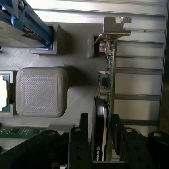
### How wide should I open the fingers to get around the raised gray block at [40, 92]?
2.9 centimetres

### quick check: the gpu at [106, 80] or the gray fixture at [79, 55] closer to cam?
the gpu

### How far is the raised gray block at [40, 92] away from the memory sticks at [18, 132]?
16.6 centimetres

